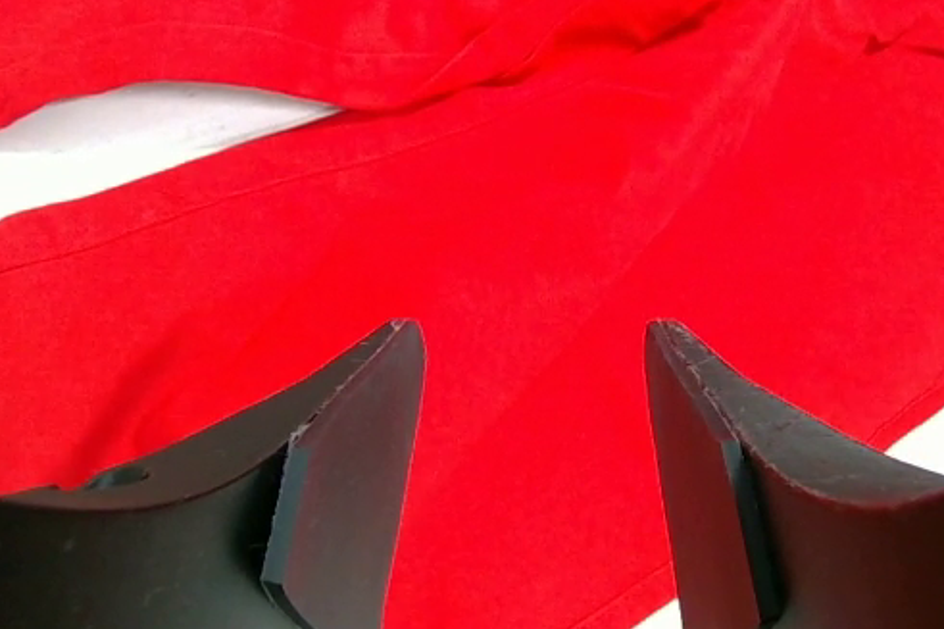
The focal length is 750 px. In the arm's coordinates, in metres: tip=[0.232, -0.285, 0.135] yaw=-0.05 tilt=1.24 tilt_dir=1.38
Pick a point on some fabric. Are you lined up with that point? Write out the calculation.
Fabric: pixel (689, 49)
Going straight down, the gripper lands at: (409, 402)
Offset right in the image ≈ 0.100 m
Offset up in the image ≈ 0.142 m
Image right, in the arm's axes = (cos(yaw), sin(yaw)) = (cos(-0.05), sin(-0.05)) = (0.999, -0.050)
Image up, in the arm's axes = (-sin(yaw), cos(yaw)) = (0.050, 0.999)
Move = offset right × image right + offset up × image up = 0.100 × (0.999, -0.050) + 0.142 × (0.050, 0.999) = (0.107, 0.137) m
Goal = tip + move = (0.232, -0.285) + (0.107, 0.137) = (0.339, -0.148) m
Length of the move = √(0.107² + 0.137²) = 0.174 m
Lined up (within 0.02 m)? 0.174 ≥ 0.02, so no
